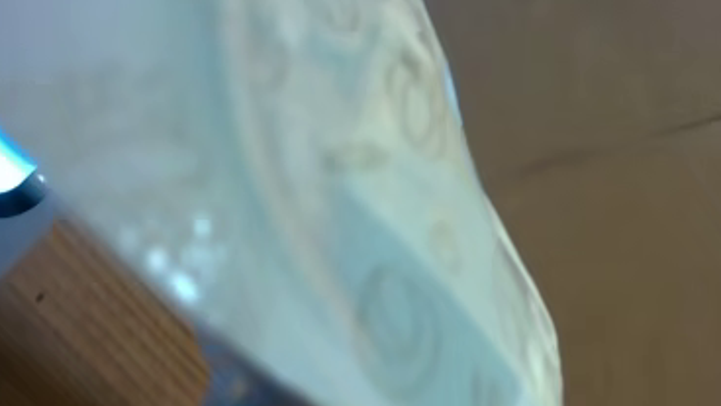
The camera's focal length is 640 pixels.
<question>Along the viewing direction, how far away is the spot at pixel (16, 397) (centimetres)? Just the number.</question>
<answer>22.1</answer>
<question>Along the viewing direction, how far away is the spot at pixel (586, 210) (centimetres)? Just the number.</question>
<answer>26.0</answer>
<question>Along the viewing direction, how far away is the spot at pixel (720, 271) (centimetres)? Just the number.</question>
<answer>25.8</answer>
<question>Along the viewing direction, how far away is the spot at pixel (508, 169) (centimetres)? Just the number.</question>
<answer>25.9</answer>
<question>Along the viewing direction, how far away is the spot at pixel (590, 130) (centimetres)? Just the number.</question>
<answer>24.1</answer>
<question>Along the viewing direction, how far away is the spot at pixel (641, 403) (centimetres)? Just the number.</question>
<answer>30.9</answer>
